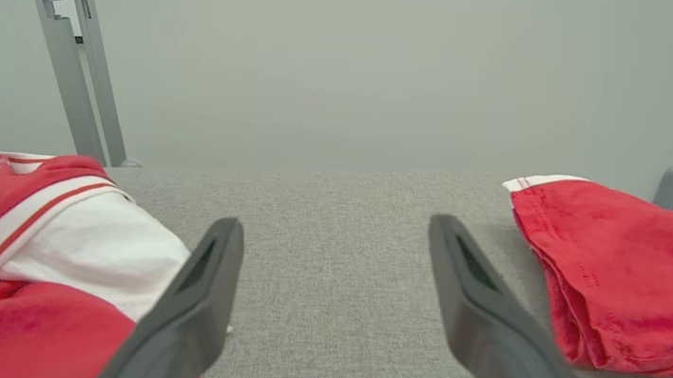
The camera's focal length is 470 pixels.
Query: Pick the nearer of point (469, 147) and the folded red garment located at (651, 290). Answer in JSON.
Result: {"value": "folded red garment located at (651, 290)"}
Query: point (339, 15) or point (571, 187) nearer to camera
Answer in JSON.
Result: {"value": "point (571, 187)"}
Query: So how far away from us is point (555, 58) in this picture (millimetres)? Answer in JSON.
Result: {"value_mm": 725}
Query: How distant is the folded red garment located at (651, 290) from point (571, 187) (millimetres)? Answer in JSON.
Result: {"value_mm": 92}
